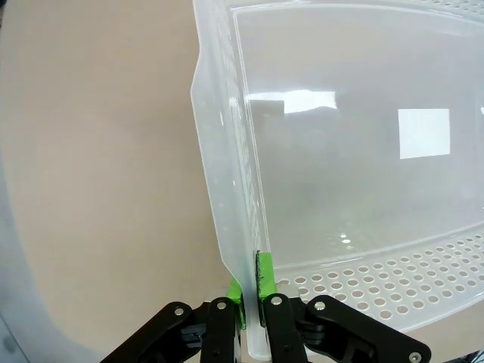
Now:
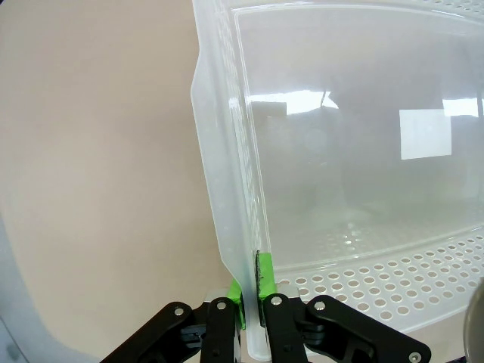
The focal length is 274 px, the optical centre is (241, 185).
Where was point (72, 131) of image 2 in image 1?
[95, 120]
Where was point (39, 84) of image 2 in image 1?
[59, 69]
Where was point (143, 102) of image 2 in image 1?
[179, 92]
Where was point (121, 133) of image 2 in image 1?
[153, 123]
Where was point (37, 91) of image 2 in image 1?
[56, 77]
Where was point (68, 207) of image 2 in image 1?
[87, 201]
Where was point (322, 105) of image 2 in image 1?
moved
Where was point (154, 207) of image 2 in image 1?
[187, 202]
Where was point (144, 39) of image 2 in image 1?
[182, 27]
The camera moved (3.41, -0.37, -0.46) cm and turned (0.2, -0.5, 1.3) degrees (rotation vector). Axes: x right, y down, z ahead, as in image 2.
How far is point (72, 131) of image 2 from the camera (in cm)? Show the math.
Same point in image 1: (95, 120)
Lens distortion: too large to triangulate
Estimated depth ~ 24.3 cm
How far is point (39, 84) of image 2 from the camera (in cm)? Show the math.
Same point in image 1: (59, 69)
Lens distortion: too large to triangulate
Estimated depth ~ 24.0 cm
